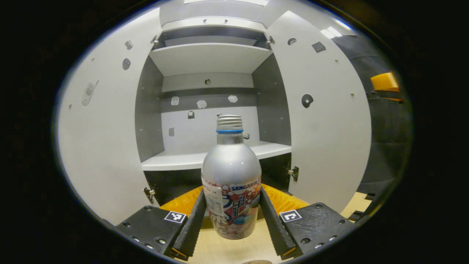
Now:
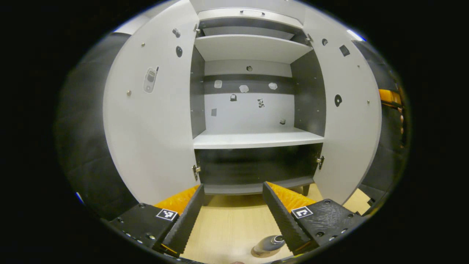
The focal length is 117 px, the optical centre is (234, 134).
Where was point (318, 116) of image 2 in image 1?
[283, 124]
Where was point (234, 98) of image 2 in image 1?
[192, 115]
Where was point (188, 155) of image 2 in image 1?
[137, 177]
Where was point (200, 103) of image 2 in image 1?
[157, 123]
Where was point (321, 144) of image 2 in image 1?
[289, 154]
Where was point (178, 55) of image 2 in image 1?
[125, 68]
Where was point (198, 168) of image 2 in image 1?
[151, 191]
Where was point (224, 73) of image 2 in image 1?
[181, 89]
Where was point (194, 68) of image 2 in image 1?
[148, 83]
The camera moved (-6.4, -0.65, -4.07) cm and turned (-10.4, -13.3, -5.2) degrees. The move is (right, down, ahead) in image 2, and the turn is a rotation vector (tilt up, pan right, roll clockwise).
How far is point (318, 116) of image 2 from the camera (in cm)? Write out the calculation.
Match in image 1: (283, 124)
Lens distortion: too large to triangulate
Depth by eye ≈ 37.5 cm
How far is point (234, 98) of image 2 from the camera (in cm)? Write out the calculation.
Match in image 1: (192, 115)
Lens distortion: too large to triangulate
Depth by eye ≈ 56.2 cm
